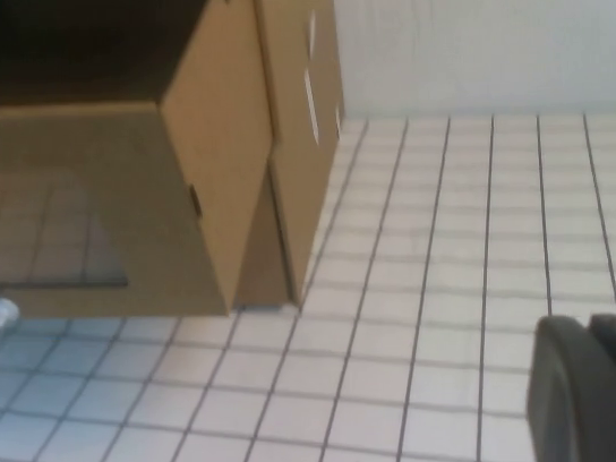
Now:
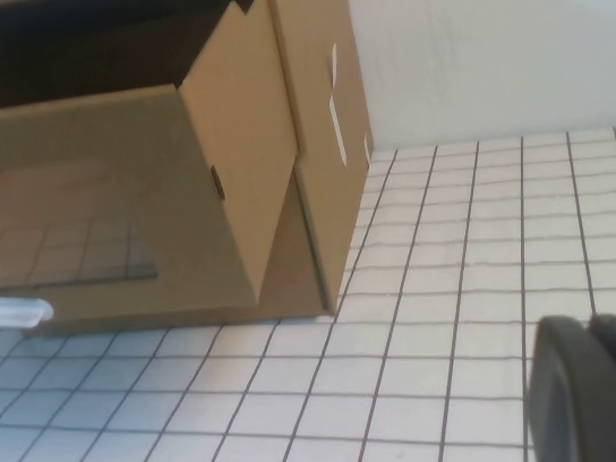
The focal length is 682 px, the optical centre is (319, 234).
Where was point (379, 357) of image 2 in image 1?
[342, 356]
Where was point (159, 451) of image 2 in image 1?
[119, 445]
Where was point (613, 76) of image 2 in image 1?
[588, 64]
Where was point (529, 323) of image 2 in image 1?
[488, 329]
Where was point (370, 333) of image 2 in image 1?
[334, 329]
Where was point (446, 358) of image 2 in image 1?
[407, 362]
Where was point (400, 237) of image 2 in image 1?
[367, 222]
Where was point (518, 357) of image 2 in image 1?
[475, 365]
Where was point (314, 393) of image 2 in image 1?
[276, 391]
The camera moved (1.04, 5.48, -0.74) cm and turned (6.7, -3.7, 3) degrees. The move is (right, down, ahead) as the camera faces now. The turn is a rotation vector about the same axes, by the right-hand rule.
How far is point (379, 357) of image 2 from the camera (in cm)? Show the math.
In image 1: (342, 356)
Lens distortion: small
Corrected for the turn = (342, 356) rotated by (-6.7, 3.7, -3) degrees = (396, 439)
Parallax in y = 439 - 357 = 82 px
Pixels from centre = 439 - 234 = 205 px
Depth = (focal length × move down - pixels from centre × move ahead) / parallax = (682 × 5.48 - 205 × (-0.74)) / 82 = (3737.36 - (-151.7)) / 82 = 3889.06 / 82 = 47.4 cm
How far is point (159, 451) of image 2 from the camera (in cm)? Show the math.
In image 1: (119, 445)
Lens distortion: small
Corrected for the turn = (119, 445) rotated by (-6.7, 3.7, -3) degrees = (172, 541)
Parallax in y = 541 - 451 = 90 px
Pixels from centre = 541 - 234 = 307 px
Depth = (focal length × move down - pixels from centre × move ahead) / parallax = (682 × 5.48 - 307 × (-0.74)) / 90 = (3737.36 - (-227.18)) / 90 = 3964.54 / 90 = 44.1 cm
